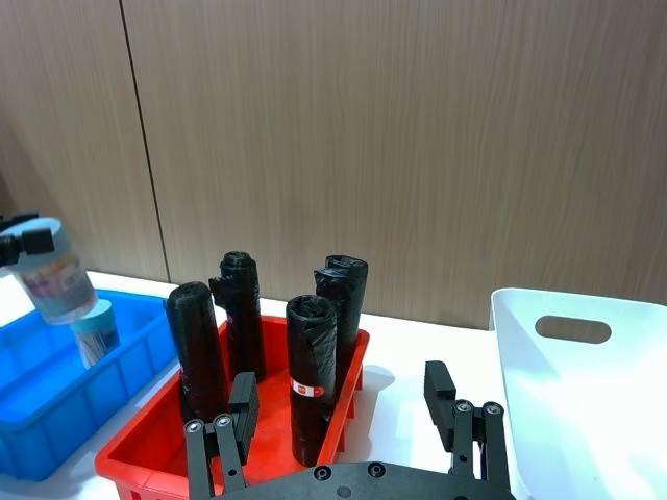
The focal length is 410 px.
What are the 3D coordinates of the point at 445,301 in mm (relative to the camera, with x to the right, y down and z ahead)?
(169, 76, 608)

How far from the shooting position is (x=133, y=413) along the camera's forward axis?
1.491 feet

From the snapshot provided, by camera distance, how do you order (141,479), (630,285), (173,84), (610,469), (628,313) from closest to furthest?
(141,479) < (610,469) < (628,313) < (630,285) < (173,84)

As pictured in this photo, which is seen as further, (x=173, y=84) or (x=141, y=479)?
(x=173, y=84)

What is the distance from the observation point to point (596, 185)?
19.38 inches

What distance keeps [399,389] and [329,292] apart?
0.533 feet

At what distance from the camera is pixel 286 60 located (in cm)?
55.8

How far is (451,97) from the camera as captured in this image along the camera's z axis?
0.51 m

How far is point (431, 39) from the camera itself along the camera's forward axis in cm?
49.4

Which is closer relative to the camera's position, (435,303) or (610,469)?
(610,469)

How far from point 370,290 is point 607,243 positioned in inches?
12.62

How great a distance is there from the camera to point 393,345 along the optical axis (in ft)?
1.89

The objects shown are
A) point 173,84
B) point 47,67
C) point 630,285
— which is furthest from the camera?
point 47,67

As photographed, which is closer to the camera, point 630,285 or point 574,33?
point 574,33

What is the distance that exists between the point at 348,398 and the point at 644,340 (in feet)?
1.10

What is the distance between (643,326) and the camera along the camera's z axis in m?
0.44

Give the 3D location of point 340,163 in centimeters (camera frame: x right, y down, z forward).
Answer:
(1.2, -12.4, 58.2)

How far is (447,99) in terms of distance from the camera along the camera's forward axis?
51.1cm

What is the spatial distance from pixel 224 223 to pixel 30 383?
1.097 feet

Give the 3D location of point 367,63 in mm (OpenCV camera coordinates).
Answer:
(46, -242, 527)

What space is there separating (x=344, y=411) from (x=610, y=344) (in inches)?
12.80

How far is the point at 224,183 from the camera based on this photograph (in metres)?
0.65

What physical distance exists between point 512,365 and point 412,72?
15.19 inches
